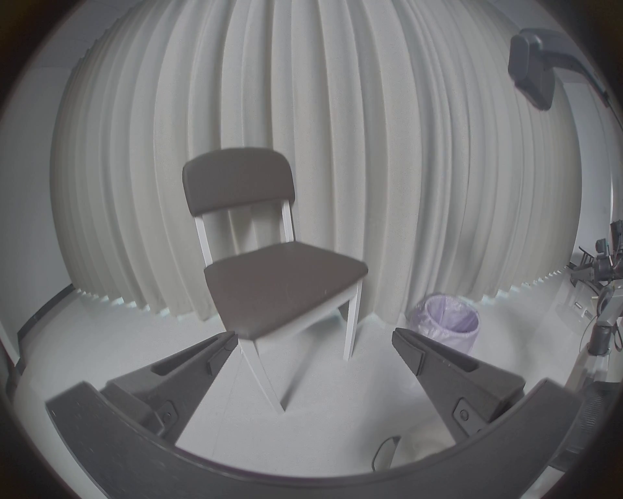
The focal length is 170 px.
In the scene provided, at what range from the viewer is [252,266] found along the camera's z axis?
463mm

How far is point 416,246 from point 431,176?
1.008 feet

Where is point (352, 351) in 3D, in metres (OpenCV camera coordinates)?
(0.176, 0.434, 0.636)

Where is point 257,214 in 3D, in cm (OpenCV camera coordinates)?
(-20.9, -13.8, 63.7)

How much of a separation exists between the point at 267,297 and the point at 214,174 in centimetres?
41.6

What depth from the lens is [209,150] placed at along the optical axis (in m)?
0.534

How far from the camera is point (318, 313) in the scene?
369 millimetres

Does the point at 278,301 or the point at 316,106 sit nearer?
the point at 278,301

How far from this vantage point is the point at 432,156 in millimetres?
502

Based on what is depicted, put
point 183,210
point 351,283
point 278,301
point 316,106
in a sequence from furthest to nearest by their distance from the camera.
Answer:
point 183,210 → point 316,106 → point 351,283 → point 278,301

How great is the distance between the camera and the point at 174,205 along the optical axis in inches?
23.16

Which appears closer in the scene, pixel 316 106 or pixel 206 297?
pixel 316 106

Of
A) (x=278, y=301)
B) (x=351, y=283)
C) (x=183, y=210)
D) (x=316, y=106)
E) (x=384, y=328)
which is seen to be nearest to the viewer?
(x=278, y=301)

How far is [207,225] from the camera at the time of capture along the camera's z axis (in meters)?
0.607

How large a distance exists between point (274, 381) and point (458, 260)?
1020 mm

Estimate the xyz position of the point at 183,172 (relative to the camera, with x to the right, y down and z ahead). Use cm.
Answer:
(-38.5, -23.0, 40.4)

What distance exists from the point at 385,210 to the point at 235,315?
64.3 centimetres

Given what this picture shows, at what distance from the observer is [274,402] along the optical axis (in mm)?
389

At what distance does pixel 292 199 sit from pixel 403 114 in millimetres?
541

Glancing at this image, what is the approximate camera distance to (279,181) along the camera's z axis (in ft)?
1.947

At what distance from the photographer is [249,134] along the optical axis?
52.4 cm

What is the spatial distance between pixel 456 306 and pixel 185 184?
1072 millimetres

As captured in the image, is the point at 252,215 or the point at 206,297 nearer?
the point at 252,215
